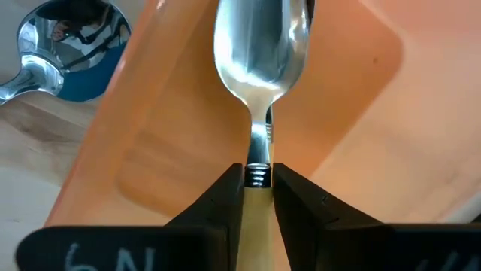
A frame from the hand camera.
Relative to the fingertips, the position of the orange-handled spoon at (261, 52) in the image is higher.
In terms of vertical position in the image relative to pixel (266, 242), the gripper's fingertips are further up.
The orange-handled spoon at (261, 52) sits 5.2 centimetres from the gripper's fingertips.
